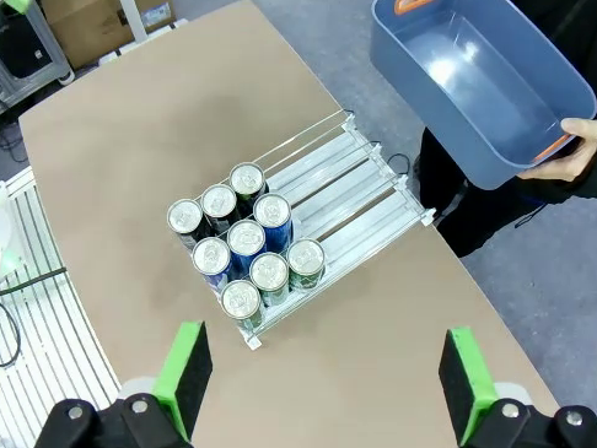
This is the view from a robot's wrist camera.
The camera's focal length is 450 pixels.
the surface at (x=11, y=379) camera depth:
30.1 in
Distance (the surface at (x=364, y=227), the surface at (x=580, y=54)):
17.6 in
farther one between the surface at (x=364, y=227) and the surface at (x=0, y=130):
The surface at (x=0, y=130)
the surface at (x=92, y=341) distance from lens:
31.6 in
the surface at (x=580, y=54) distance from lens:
19.9 in
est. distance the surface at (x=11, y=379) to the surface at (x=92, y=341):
8.9 in
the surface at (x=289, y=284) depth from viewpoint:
25.4 in
